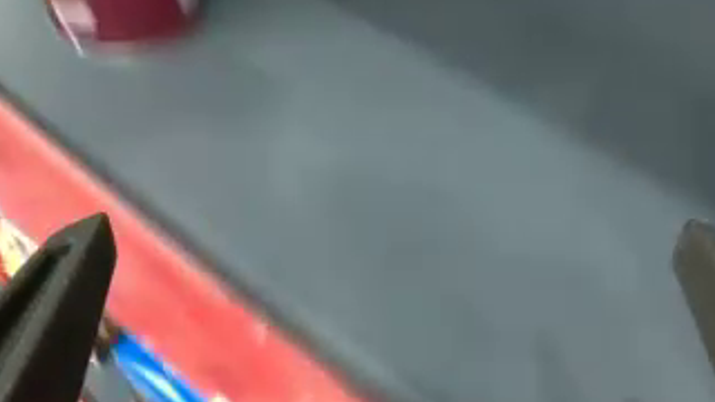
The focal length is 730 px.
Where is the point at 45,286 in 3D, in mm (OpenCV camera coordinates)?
(-43, 12, 99)

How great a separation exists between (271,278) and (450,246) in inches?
2.43

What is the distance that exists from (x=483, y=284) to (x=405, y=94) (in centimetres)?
9.1

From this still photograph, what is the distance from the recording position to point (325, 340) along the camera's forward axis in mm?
225

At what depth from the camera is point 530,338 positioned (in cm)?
22.9

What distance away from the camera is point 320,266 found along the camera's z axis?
24.2 cm

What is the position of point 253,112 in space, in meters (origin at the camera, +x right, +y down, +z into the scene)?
(-0.040, -0.034, 0.285)

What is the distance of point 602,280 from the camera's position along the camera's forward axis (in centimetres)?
24.4

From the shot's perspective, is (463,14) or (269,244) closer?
(269,244)

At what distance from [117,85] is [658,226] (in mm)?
210

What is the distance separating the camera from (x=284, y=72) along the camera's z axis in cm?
30.0

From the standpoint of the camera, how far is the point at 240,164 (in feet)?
0.881

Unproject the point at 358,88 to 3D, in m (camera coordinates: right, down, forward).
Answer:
(0.000, -0.045, 0.296)

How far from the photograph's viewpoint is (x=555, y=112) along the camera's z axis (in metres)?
0.291

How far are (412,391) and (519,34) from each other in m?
0.172

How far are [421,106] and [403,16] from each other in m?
0.053

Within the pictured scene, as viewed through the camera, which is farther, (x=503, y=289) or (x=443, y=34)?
(x=443, y=34)

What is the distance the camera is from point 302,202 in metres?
0.259

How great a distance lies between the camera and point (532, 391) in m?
0.219

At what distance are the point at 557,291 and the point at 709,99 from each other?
11.8 cm
